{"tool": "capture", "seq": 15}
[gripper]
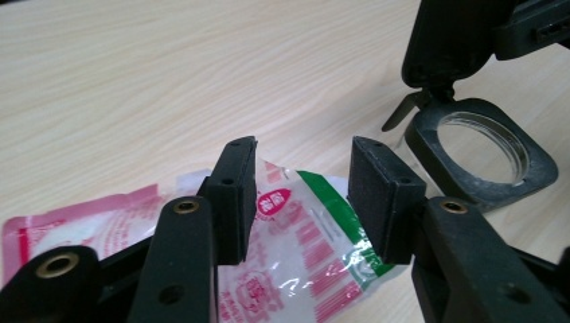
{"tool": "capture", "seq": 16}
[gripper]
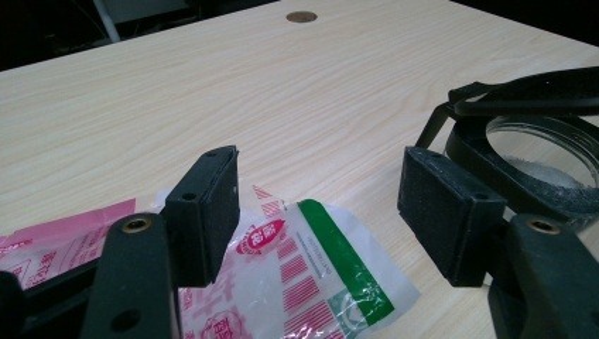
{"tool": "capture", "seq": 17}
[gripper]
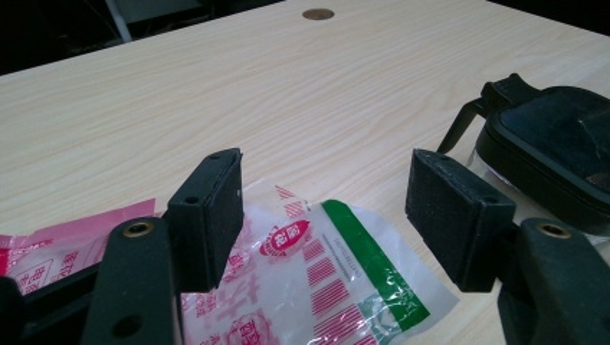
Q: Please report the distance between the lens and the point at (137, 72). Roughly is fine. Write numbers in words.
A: thirty-seven centimetres
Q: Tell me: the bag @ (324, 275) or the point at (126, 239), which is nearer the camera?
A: the point at (126, 239)
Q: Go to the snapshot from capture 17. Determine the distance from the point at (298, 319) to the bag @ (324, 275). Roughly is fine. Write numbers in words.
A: two centimetres
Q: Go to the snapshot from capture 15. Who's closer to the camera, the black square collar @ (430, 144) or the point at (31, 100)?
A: the black square collar @ (430, 144)
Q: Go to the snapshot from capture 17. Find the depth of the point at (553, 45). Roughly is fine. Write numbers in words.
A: forty centimetres
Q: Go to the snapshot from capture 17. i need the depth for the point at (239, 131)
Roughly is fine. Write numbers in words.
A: twenty-nine centimetres
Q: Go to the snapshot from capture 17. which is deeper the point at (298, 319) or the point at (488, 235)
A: the point at (298, 319)
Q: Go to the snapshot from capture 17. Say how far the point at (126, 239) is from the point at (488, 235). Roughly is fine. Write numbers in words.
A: eight centimetres
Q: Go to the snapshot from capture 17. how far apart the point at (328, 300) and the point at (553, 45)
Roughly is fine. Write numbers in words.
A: forty-seven centimetres
